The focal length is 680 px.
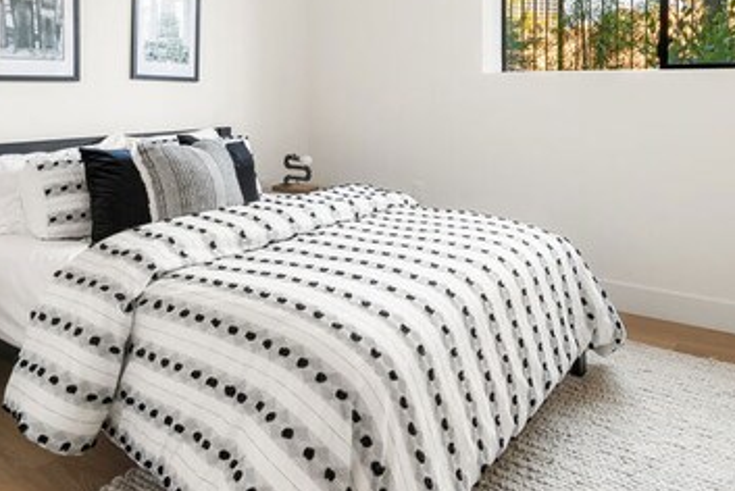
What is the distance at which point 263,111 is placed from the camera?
4250mm

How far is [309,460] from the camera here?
1.46m

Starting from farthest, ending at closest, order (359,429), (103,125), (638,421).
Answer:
(103,125) > (638,421) > (359,429)

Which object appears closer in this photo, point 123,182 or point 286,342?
point 286,342

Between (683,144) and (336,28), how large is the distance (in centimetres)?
225

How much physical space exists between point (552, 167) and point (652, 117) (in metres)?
0.57

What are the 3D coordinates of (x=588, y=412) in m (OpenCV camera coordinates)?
(0.78, 0.59, 2.50)

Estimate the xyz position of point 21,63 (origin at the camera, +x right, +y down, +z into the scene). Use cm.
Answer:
(-152, -80, 288)

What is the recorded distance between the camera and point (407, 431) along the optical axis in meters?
1.55

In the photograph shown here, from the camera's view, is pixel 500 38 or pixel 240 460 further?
pixel 500 38

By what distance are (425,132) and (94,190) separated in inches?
85.3

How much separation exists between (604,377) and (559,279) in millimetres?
583

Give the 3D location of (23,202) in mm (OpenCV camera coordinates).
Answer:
(-1334, -168, 2588)

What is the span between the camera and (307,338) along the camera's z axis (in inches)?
62.6

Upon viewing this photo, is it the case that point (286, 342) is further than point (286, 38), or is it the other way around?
point (286, 38)

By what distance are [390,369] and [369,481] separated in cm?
24

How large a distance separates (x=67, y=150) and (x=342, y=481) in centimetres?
195

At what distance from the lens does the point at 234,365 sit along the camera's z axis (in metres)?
1.64

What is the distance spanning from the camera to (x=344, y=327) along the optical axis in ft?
5.27

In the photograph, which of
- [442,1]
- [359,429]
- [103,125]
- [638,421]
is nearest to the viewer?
[359,429]

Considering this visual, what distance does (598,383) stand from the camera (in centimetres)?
275

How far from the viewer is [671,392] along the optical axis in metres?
2.67

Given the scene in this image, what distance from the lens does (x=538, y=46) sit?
3.95 m
